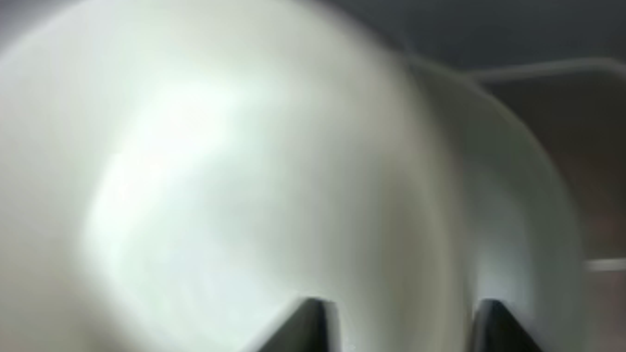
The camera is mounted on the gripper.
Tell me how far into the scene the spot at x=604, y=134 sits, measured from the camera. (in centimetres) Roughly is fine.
approx. 19cm
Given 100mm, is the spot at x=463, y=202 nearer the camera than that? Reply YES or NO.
NO
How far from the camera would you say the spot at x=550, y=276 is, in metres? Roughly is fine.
approx. 0.19m
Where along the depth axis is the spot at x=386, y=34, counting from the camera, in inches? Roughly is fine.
approx. 9in
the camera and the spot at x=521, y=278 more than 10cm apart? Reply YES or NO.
YES
